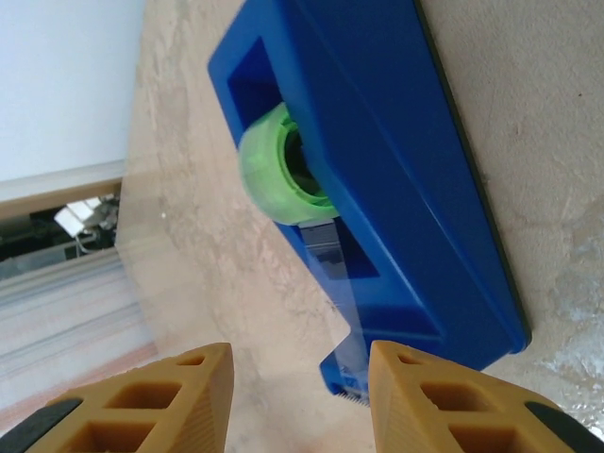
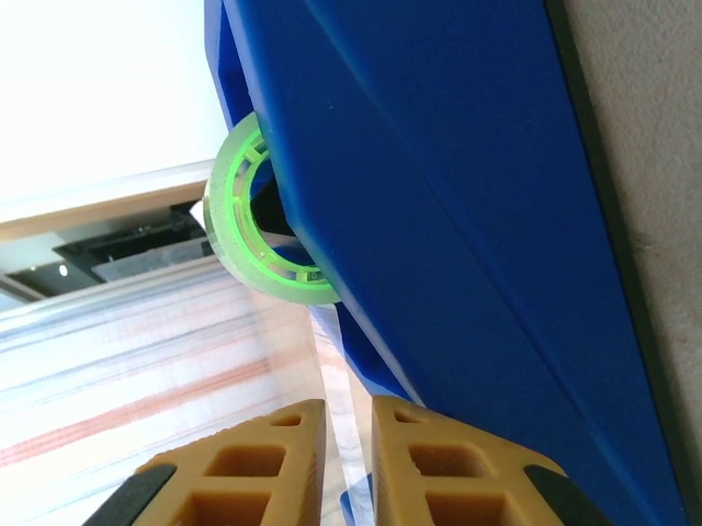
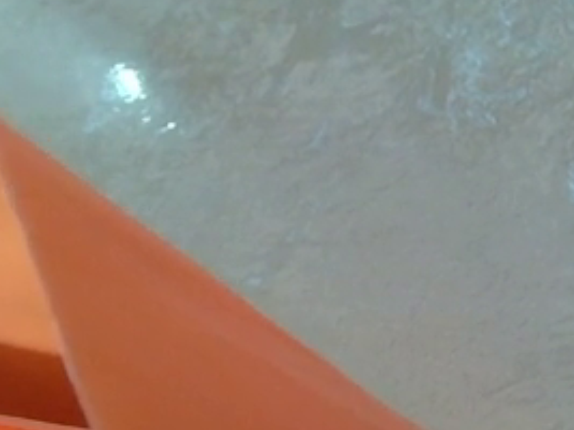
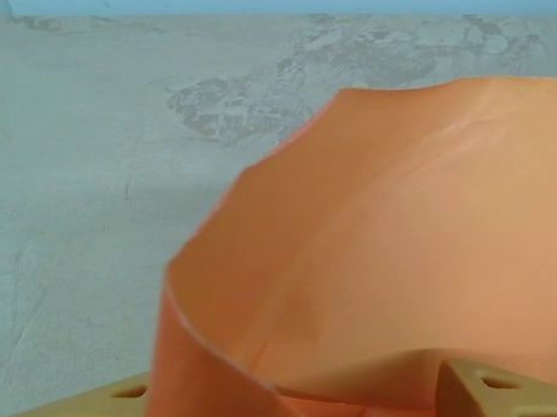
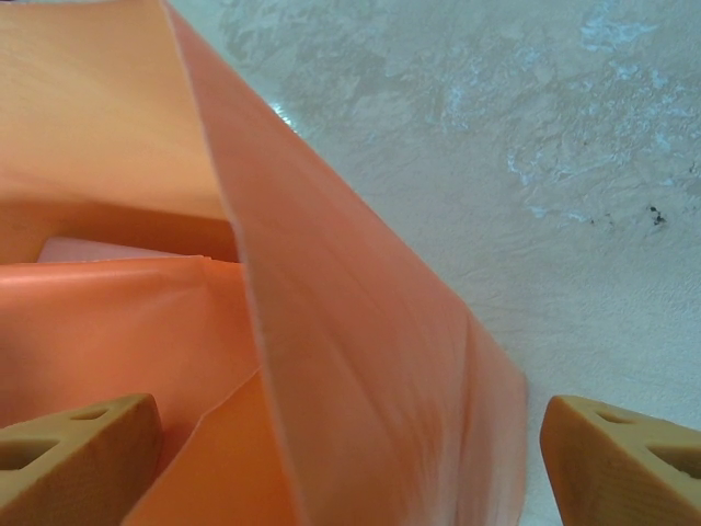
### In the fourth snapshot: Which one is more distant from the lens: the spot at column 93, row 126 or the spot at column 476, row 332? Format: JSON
{"result": "spot at column 93, row 126"}

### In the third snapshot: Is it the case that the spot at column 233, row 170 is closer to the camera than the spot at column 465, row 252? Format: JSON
{"result": false}

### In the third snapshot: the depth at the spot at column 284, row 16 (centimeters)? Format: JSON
{"result_cm": 31.0}

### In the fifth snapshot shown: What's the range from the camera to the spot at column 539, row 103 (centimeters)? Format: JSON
{"result_cm": 22.2}

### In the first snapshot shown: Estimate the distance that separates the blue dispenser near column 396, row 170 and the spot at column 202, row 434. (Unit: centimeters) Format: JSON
{"result_cm": 9.1}

